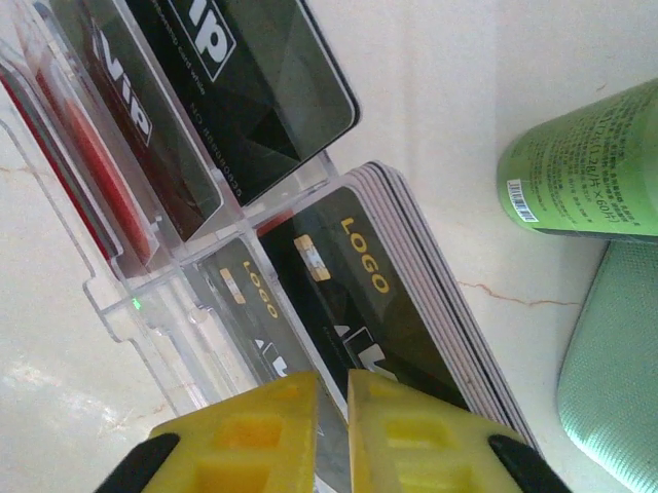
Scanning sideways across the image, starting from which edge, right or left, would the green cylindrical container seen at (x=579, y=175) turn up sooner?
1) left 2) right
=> 2)
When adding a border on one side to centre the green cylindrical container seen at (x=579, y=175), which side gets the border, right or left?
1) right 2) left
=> 1)
